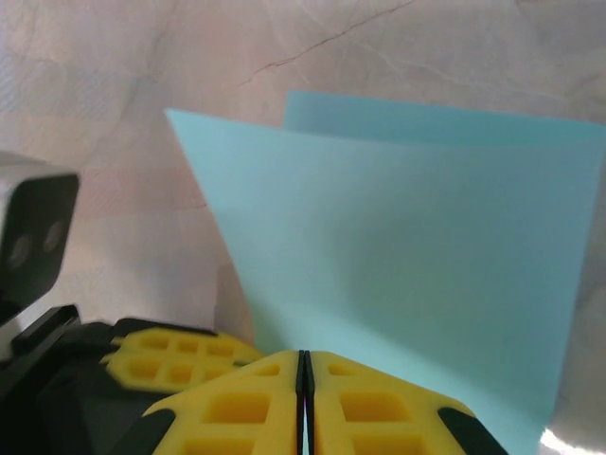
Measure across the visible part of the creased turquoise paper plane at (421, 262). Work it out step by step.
True size: about 12.2 cm
Endpoints: (218, 222), (575, 293)
Size in pixels = sqrt((575 - 218)^2 + (293 - 222)^2) = 364 px
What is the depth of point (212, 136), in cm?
15.3
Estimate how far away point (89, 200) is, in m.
0.247
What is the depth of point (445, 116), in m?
0.092
